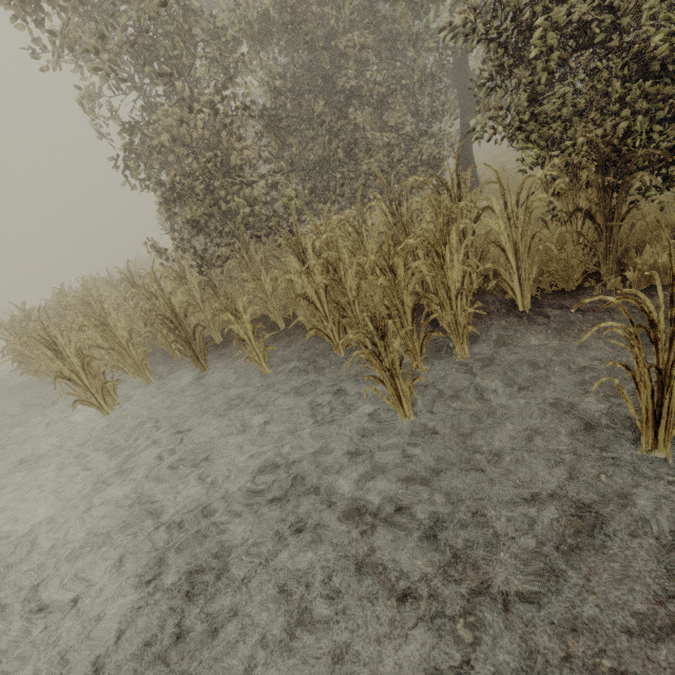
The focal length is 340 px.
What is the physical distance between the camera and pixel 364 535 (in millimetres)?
2352

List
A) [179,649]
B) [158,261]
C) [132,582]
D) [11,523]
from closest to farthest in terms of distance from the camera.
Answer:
[179,649] < [132,582] < [11,523] < [158,261]

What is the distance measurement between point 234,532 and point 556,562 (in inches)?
88.6

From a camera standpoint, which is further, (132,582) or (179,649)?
(132,582)

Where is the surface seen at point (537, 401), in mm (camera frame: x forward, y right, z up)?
(2854, 1690, -539)

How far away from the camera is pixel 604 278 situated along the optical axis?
3.93 meters

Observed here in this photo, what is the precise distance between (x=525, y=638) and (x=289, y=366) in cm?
388

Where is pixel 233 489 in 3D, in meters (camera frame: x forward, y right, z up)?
(3.16, -0.97, -1.43)

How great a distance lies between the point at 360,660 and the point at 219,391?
153 inches

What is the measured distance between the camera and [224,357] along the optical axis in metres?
6.21

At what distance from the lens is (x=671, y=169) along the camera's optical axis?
10.9 ft

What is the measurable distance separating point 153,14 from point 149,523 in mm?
5682

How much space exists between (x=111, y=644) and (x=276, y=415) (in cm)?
223

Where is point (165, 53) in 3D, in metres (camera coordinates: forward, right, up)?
(5.82, -2.97, 4.90)

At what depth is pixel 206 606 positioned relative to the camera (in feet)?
7.50

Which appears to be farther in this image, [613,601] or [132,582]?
[132,582]

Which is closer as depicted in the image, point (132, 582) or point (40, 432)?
point (132, 582)

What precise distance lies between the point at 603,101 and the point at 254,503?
5.48 metres

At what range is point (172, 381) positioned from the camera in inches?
237

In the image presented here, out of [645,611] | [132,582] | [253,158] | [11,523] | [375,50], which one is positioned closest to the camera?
[645,611]

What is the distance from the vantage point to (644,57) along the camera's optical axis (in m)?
3.47

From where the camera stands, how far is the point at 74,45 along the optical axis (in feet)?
15.9

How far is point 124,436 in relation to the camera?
483 cm
